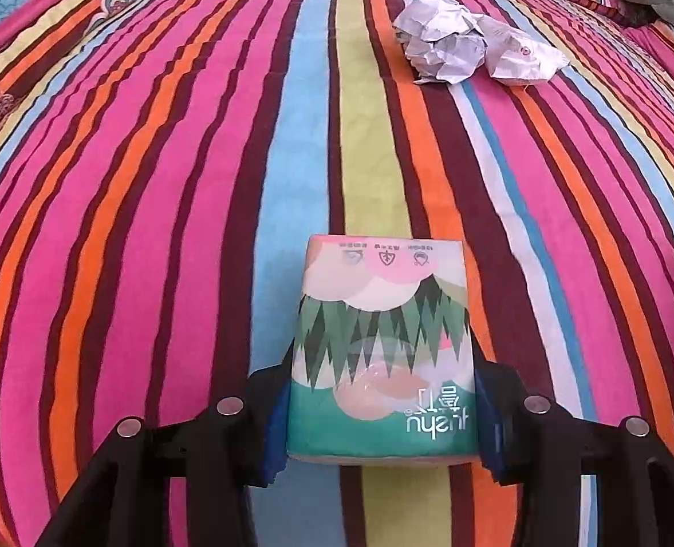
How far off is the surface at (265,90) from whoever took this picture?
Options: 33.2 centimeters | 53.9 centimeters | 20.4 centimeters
20.4 centimeters
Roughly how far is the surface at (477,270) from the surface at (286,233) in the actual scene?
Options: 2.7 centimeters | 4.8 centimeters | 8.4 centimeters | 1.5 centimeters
8.4 centimeters
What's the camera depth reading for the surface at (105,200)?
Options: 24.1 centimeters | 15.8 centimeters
15.8 centimeters
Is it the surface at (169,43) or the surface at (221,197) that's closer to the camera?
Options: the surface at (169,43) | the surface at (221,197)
the surface at (221,197)
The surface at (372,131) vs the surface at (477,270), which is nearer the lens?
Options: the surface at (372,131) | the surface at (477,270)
the surface at (477,270)
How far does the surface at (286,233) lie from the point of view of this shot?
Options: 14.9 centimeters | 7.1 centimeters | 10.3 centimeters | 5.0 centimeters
14.9 centimeters
